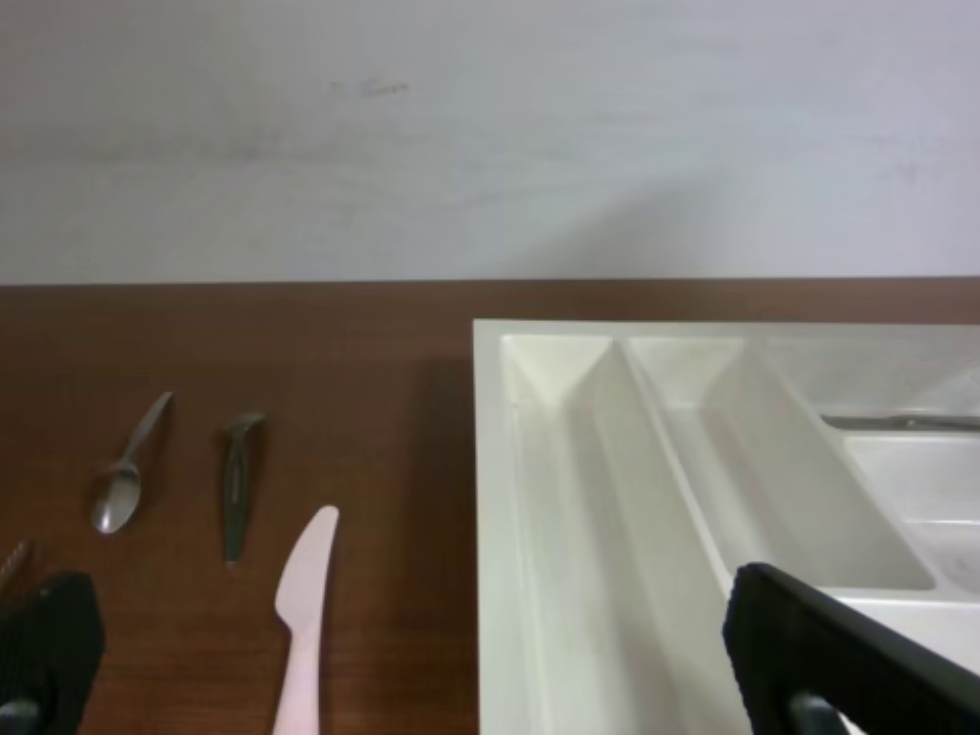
(1) If every pixel's y were replaced by height minus y, which side would the shiny metal spoon at <115, 509> land on, right or left?
Solution: Left.
(2) Suppose the frame gets spun around a half turn. Would the shiny metal spoon at <115, 509> then be to the left or right of the white knife at <301, 595>?
Solution: Right.
(3) Which half of a mirrored copy of this photo contains the white knife at <301, 595>, left or right?
Solution: Right.
